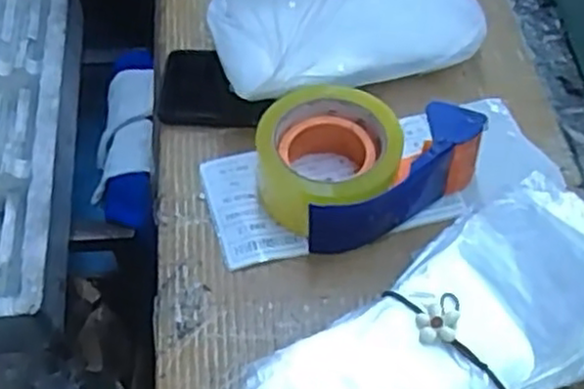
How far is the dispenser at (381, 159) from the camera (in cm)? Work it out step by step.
Endpoints: (256, 168), (476, 168)
Physical size ≈ 16.2 cm
Size in pixels = 476 - 256 = 220 px
Focal length ≈ 730 px
Depth = focal length × physical size / size in pixels = 730 × 16.2 / 220 = 53.8 cm
